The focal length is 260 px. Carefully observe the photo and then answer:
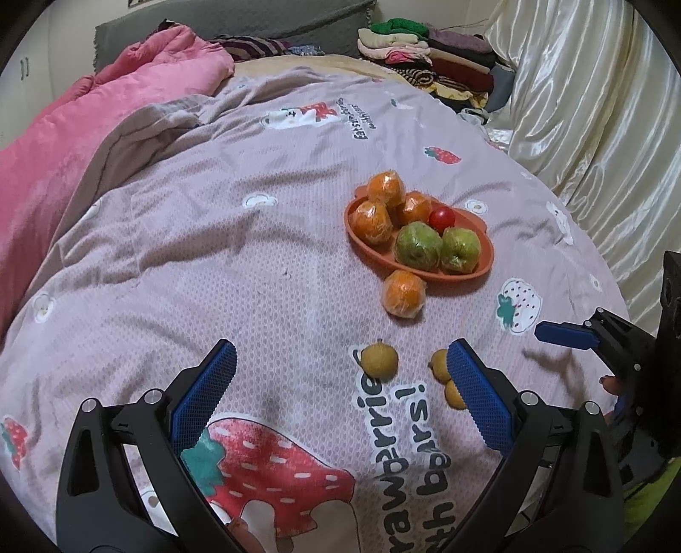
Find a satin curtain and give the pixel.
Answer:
(596, 106)

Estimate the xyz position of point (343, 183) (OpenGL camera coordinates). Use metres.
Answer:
(0.004, 0.103, -0.290)

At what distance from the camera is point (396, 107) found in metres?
0.540

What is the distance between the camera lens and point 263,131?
1.175 feet

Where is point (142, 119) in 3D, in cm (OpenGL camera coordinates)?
(-26.2, 20.3, -22.9)

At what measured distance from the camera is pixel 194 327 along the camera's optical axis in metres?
0.159

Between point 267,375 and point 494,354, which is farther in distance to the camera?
point 494,354

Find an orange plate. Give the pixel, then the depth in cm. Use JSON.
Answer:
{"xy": [477, 272], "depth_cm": 20.8}

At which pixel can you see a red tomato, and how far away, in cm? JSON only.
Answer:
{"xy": [442, 218], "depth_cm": 26.7}

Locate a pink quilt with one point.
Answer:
(107, 128)

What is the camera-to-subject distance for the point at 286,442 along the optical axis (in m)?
0.133

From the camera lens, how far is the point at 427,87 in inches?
48.38

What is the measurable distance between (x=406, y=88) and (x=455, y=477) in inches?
39.12

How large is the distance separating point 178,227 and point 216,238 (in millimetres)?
37

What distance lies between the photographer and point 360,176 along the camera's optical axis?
0.999 ft

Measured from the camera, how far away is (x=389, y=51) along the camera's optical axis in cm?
114.4

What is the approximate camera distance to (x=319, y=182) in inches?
11.14

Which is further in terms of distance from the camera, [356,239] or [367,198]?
[367,198]

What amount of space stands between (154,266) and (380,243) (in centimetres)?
21.2

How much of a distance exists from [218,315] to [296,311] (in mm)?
58

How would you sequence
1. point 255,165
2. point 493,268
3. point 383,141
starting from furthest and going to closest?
point 383,141 > point 255,165 > point 493,268
